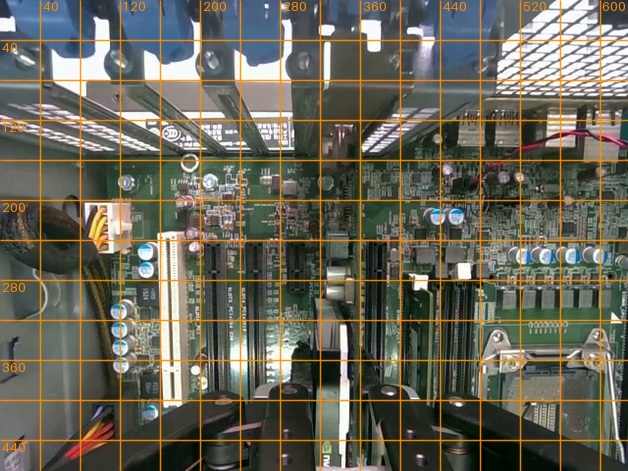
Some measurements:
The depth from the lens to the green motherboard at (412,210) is 20.0cm.
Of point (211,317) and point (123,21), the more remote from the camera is point (211,317).
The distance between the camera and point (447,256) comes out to 19.8cm.
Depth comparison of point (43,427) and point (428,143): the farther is point (428,143).
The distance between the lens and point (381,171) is 19.8cm.
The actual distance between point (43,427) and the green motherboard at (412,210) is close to 19.1cm.
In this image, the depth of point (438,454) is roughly 7.4cm.
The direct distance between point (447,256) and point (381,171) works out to 5.6cm.
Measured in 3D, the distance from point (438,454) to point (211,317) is 14.7cm.
